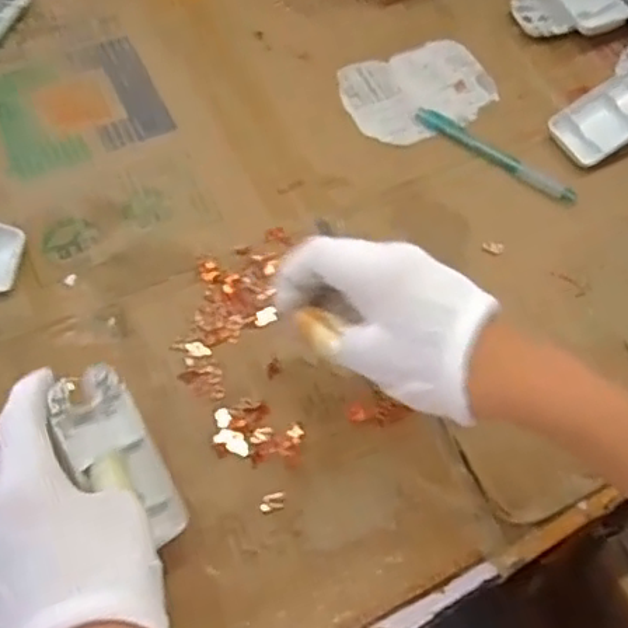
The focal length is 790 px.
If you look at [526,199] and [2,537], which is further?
[526,199]

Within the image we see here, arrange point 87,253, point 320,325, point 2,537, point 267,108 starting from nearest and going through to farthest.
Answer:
point 2,537 < point 320,325 < point 87,253 < point 267,108

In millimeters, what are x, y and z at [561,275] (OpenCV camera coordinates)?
(166, -26, 529)

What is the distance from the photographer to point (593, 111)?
569 millimetres

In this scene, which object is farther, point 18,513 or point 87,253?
point 87,253

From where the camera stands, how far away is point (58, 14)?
0.598 meters

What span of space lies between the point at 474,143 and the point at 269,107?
150 mm

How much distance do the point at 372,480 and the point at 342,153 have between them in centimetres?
22.7

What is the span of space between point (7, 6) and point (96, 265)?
0.235 metres

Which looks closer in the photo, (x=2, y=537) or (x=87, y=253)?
(x=2, y=537)

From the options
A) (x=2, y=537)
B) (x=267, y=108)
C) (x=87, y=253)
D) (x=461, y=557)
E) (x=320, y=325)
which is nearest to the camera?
(x=2, y=537)

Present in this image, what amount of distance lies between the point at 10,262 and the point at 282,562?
245mm

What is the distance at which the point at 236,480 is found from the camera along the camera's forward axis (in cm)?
46.2

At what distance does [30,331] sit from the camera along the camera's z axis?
19.32 inches

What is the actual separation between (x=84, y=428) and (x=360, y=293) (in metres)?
0.156

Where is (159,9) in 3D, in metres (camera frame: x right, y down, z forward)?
(-0.120, -0.236, 0.600)

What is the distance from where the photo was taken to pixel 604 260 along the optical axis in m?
0.536

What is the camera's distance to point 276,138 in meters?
0.558

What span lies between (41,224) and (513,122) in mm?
342

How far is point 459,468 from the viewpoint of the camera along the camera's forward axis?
47.0 cm

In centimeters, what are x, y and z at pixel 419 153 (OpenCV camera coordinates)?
(7.5, -11.4, 55.5)

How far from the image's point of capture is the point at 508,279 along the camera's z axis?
0.522m

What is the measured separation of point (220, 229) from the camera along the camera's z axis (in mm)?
527
